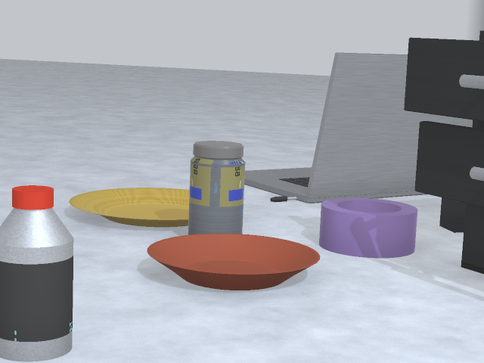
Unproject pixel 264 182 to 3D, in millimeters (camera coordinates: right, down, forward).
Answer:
(35, 2, 1465)

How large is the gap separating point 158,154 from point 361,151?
1.821ft

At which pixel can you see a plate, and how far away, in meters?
(233, 259), 0.997 meters

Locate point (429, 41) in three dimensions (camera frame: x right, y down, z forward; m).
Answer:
(0.178, -0.132, 0.894)

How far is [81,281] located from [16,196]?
0.236 meters

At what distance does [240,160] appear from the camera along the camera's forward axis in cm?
107.0

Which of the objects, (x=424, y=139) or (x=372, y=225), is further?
(x=372, y=225)

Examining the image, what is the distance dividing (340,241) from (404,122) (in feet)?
1.309

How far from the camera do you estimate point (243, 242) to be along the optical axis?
3.338 ft

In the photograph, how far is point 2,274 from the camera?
680 mm

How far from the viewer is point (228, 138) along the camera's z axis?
2136 millimetres

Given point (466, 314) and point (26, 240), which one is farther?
point (466, 314)

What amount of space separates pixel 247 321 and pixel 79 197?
507mm

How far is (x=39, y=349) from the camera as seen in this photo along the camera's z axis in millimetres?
687

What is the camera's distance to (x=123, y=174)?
156.5 cm

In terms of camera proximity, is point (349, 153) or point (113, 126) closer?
point (349, 153)

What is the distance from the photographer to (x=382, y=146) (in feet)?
4.589

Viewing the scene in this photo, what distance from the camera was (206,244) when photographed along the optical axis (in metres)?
1.009
